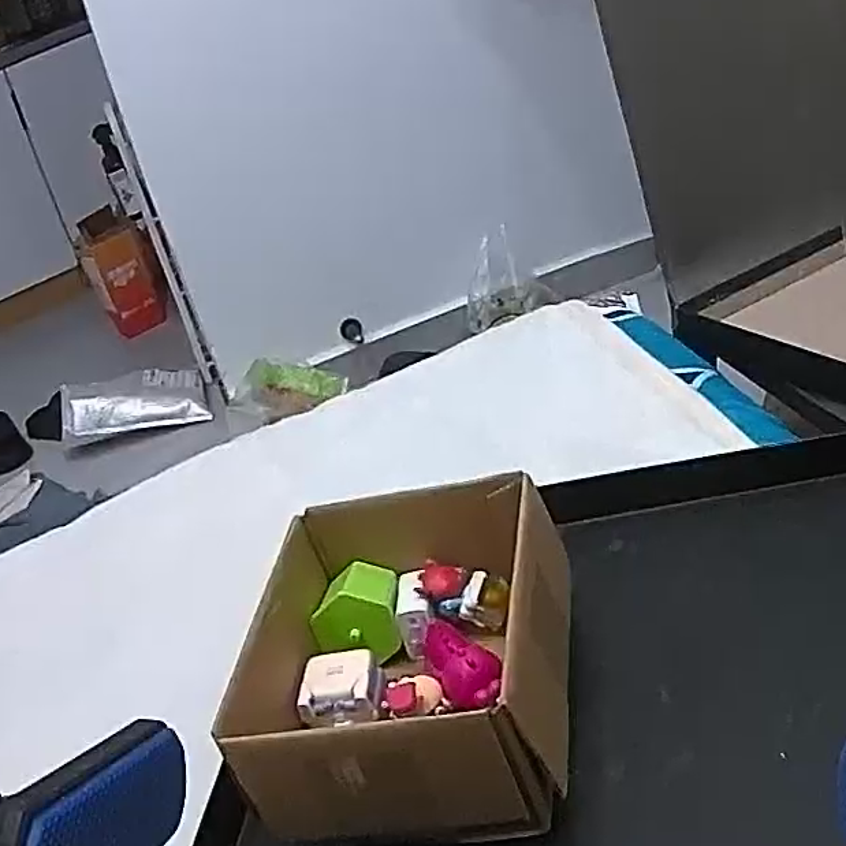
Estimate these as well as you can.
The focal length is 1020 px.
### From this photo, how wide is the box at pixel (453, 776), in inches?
About 7.2in across.

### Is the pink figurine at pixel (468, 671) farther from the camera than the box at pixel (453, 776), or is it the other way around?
My answer is the pink figurine.

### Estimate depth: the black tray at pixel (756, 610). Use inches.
Maybe 24.2in.

